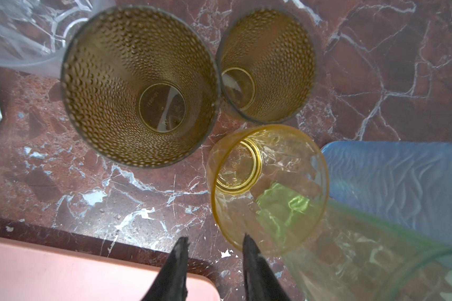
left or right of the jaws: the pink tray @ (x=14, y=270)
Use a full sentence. The lateral correction needed for the pink tray @ (x=14, y=270) is to the left.
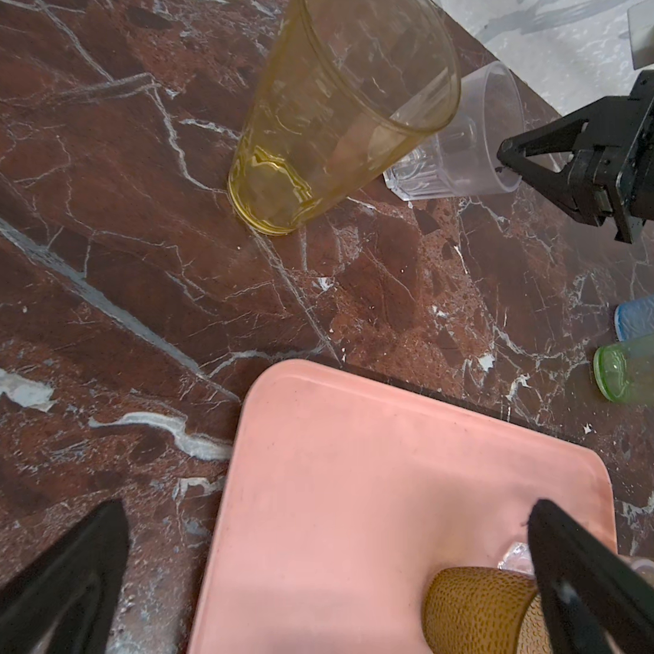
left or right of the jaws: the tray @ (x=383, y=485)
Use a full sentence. The lateral correction needed for the tray @ (x=383, y=485) is to the right.
